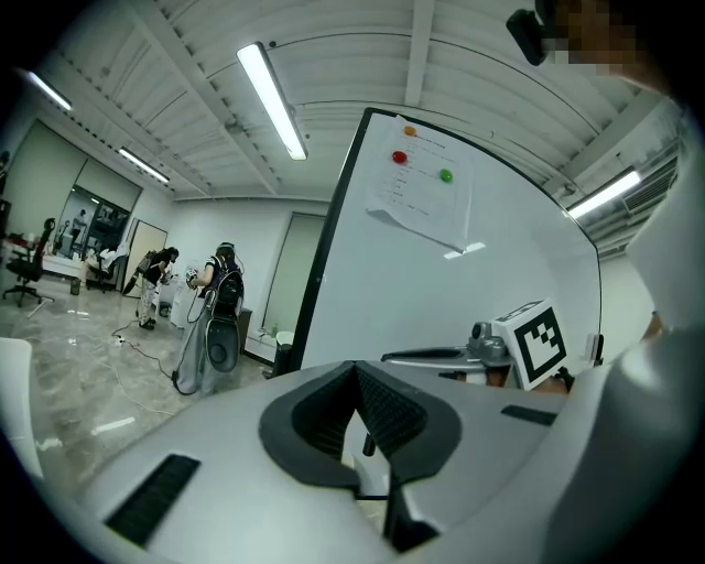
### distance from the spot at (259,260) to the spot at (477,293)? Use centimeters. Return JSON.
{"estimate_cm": 309}

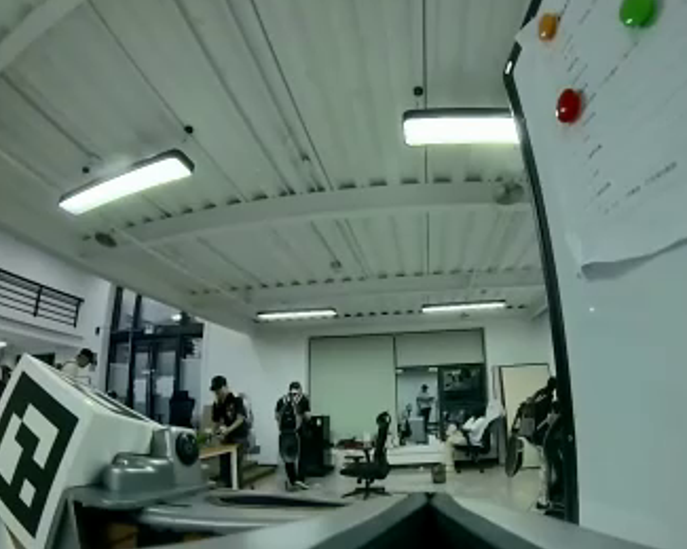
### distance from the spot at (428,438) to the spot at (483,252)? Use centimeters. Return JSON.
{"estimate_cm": 280}

